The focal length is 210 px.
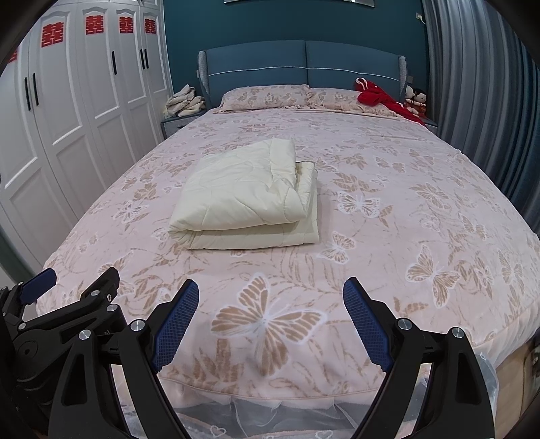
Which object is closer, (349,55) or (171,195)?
(171,195)

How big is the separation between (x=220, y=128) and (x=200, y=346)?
1.064 m

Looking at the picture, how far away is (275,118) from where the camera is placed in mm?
1107

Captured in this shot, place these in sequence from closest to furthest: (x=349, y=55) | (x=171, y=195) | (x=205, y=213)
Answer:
(x=205, y=213) → (x=171, y=195) → (x=349, y=55)

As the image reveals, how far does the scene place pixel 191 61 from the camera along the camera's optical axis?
1.512 m

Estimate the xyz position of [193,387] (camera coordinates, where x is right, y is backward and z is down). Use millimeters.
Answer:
(-102, -199, 209)

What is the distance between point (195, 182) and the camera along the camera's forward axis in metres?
0.382

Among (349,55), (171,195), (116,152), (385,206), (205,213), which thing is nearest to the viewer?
(205,213)

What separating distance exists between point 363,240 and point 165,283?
1.205 ft

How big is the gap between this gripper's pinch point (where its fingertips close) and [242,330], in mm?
173

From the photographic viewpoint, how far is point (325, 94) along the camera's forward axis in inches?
50.54

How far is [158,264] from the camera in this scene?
1.153 ft

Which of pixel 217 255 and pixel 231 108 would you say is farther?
pixel 231 108

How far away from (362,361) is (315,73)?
194.4 cm

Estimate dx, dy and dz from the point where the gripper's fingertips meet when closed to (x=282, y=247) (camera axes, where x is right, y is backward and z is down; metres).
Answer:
(0.019, -0.244, -0.001)

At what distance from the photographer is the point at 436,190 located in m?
0.496

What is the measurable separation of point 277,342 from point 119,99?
1.803 m

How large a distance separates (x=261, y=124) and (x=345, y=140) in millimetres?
463

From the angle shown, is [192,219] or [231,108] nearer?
[192,219]

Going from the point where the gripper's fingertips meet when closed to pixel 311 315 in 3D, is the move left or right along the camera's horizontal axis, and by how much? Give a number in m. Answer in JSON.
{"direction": "right", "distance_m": 0.056}

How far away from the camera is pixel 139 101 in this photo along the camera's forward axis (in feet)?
4.213

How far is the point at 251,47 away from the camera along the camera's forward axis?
1331mm

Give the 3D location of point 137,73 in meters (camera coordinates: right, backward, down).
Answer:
(-1.138, -1.138, -1.310)

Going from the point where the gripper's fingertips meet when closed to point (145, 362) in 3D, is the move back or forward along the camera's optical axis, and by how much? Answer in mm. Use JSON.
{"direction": "back", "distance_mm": 77}

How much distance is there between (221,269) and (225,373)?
17.3 centimetres

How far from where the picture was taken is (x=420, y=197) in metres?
0.468

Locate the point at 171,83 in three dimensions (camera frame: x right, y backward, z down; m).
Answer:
(-1.069, -1.660, -1.541)
